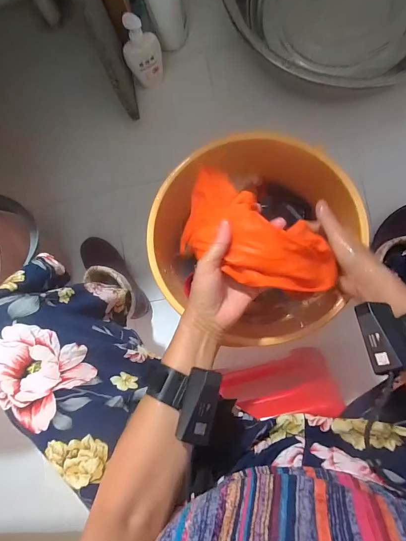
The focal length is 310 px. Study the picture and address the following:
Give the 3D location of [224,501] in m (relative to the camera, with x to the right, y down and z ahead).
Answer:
(0.018, 0.195, 0.256)

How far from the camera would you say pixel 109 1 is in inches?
26.87

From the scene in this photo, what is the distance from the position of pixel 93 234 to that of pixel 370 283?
66.8 centimetres

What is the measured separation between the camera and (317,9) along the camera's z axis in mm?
827

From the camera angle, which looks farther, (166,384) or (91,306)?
(91,306)

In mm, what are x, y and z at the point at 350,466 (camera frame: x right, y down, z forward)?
(165, 221, 347)

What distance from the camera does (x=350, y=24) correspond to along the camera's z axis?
819 mm

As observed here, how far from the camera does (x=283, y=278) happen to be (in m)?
0.36

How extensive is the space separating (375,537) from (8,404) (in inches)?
13.38

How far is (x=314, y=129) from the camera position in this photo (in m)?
0.94

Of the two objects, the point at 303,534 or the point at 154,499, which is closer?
the point at 303,534

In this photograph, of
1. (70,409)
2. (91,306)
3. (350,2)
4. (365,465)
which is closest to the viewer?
(70,409)

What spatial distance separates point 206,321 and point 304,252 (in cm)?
14.0

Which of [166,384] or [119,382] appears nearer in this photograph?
[166,384]

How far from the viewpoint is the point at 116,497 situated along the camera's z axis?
0.914 ft

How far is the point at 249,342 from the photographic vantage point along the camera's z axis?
0.46 meters

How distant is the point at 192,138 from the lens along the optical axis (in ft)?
2.74

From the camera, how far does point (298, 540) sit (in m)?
0.23

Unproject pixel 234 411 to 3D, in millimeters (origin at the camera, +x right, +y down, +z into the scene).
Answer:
(44, 203, 443)

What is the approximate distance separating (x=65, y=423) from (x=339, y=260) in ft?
1.21

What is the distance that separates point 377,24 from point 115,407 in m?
1.02

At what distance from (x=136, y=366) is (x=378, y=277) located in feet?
1.02

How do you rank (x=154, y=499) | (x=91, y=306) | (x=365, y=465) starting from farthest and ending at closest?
(x=91, y=306) → (x=365, y=465) → (x=154, y=499)
